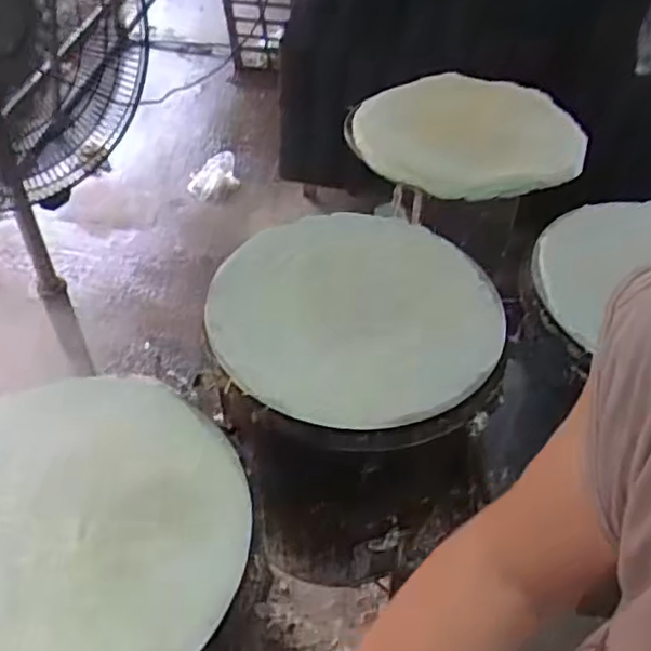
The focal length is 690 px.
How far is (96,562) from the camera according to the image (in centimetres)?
68.7

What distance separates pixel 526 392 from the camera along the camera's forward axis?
3.672ft

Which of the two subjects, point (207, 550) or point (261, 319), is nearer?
point (207, 550)

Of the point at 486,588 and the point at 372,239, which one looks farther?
the point at 372,239

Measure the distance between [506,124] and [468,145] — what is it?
0.102 metres

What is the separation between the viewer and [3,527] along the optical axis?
27.48 inches

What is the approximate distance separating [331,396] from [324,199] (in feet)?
6.033

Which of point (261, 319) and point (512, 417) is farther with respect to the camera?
point (512, 417)

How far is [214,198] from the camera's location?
2597mm

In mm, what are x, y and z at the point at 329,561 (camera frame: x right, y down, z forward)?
(6, 385, 1118)

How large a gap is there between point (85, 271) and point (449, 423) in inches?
66.12

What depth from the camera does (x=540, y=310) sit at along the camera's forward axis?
38.18 inches

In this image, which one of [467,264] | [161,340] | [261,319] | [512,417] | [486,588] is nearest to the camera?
[486,588]

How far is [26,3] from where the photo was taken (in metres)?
0.902

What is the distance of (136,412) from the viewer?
79.6 centimetres

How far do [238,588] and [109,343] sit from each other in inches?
56.85

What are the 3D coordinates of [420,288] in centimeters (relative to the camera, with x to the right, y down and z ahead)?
(13.2, -5.2, 95.8)

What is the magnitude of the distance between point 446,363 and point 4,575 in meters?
0.539

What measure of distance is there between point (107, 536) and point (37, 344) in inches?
57.49

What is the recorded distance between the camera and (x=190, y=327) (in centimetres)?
211.5

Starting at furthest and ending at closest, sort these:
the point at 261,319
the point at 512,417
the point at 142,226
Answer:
the point at 142,226, the point at 512,417, the point at 261,319

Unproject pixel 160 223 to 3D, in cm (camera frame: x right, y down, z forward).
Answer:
(-59.7, -37.0, 248.8)

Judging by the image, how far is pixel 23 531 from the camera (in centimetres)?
69.7
